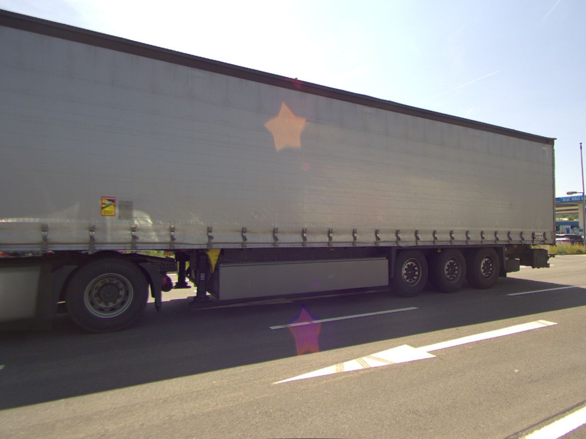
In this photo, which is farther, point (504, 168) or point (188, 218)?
point (504, 168)

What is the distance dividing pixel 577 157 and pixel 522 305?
26553mm

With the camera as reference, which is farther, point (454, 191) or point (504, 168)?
point (504, 168)

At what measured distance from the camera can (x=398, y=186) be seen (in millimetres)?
7471

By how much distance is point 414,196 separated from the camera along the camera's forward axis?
7.71 meters

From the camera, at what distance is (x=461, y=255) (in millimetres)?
8588

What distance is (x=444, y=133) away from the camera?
321 inches

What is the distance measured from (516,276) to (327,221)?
737cm

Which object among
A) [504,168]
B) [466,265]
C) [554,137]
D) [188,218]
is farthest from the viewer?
[554,137]

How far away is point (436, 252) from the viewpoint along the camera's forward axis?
8.84 m

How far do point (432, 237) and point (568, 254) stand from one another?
631 inches

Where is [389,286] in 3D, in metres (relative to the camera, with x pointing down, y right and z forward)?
(1.54, 2.30, 8.44)

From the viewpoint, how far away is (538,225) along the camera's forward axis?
9.91 metres

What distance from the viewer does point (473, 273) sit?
9.03 metres

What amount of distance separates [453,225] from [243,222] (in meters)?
5.15

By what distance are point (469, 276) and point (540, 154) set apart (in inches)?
171

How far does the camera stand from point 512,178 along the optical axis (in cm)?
929

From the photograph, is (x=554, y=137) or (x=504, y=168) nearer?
(x=504, y=168)

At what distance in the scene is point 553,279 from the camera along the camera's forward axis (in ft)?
33.1

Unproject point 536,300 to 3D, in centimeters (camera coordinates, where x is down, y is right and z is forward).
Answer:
(158, 490, 703)

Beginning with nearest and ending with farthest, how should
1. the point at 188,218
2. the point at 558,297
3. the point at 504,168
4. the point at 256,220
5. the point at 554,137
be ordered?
the point at 188,218 < the point at 256,220 < the point at 558,297 < the point at 504,168 < the point at 554,137

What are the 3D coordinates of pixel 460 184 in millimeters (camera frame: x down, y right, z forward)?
(-783, 3969, 8368)

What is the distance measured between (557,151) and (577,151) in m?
20.9
